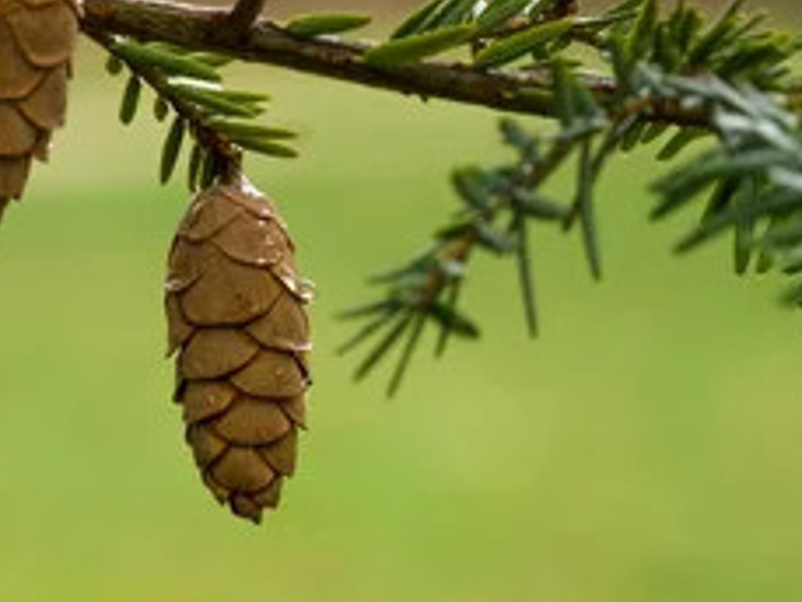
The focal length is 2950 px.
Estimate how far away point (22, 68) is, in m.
0.190
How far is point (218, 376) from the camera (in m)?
0.200
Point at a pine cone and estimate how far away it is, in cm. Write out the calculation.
Pixel: (239, 344)
Edge pixels: (225, 183), (250, 519)
Size in pixels = sqrt((250 - 225)**2 + (519 - 183)**2) = 337 px
Actual size ~ 2.3 cm
Depth = focal length * actual size / size in pixels = 2950 * 2.3 / 337 = 20.1 cm
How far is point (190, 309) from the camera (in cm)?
20.2
